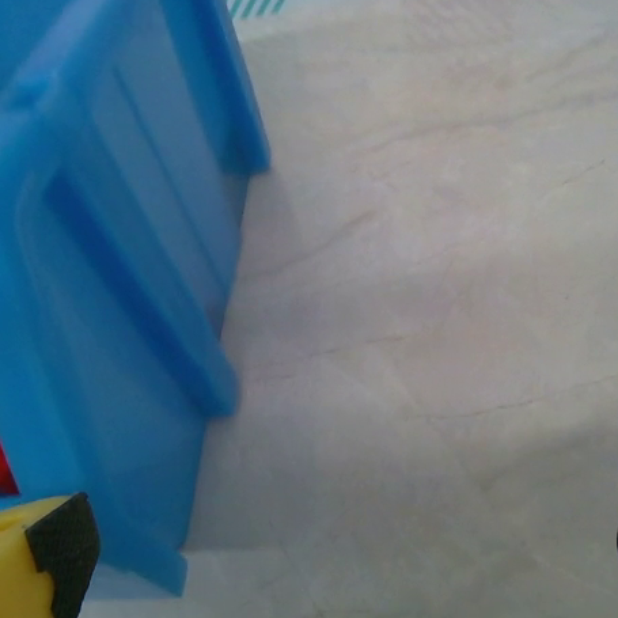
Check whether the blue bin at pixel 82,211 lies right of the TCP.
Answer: Nope.
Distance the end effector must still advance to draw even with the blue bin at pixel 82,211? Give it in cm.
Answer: Around 3.6 cm.
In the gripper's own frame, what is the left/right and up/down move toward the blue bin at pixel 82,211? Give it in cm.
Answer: Left by 5.5 cm; up by 4.5 cm.
